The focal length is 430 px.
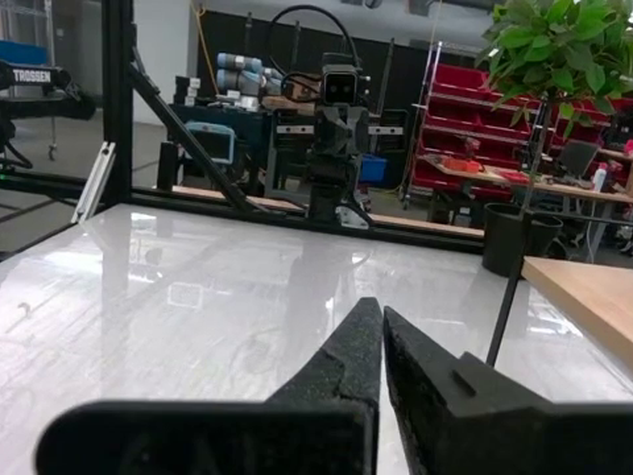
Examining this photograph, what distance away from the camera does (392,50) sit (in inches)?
157.08

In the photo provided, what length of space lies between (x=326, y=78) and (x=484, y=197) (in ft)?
9.273

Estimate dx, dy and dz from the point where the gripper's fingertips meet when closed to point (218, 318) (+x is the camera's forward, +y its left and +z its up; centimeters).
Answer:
(34.0, 11.7, -6.5)

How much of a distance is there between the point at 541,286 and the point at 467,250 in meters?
0.514

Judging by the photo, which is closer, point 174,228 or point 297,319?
point 297,319

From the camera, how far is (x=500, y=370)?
16.80 inches

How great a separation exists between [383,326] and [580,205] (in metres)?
3.909

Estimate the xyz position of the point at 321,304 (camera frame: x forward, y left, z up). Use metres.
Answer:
(0.508, -0.006, -0.079)

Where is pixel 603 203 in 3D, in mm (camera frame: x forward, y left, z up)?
(3369, -2342, 275)

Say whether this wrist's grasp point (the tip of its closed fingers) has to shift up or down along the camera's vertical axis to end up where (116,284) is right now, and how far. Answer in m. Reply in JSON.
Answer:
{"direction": "down", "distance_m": 0.034}

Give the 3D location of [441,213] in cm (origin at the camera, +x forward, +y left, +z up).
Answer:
(319.6, -94.5, 18.4)

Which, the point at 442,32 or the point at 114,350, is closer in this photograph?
the point at 114,350

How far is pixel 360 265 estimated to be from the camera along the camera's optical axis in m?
0.645

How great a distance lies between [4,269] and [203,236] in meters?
0.256

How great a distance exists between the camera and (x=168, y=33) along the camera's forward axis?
151.62 inches

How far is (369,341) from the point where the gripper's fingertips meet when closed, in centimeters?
3.0

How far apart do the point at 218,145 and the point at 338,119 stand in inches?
96.04

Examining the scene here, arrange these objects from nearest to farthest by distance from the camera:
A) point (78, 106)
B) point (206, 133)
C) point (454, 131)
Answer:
point (78, 106) → point (206, 133) → point (454, 131)

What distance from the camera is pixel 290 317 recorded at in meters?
0.472

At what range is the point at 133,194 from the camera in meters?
0.771

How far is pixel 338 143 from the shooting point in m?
0.550

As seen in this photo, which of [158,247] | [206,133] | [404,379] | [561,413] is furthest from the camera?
[206,133]

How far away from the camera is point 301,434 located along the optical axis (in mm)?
36

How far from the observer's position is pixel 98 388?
0.330m

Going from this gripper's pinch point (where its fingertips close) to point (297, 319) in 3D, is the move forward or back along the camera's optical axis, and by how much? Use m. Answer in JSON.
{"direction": "forward", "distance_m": 0.359}

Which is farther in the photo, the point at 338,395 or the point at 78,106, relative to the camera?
the point at 78,106

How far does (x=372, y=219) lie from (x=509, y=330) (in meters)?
0.339
